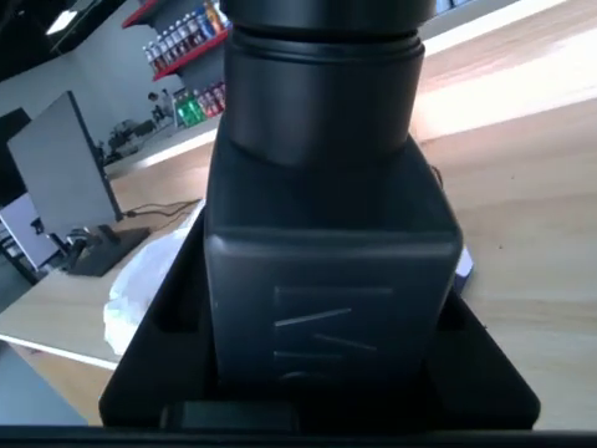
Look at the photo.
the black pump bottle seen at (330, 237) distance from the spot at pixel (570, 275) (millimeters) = 375
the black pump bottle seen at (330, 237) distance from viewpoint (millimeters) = 58
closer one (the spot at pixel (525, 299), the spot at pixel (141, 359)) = spot at pixel (141, 359)
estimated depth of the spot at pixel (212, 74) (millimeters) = 2595
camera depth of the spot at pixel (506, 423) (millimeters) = 68
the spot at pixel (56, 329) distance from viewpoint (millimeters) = 805
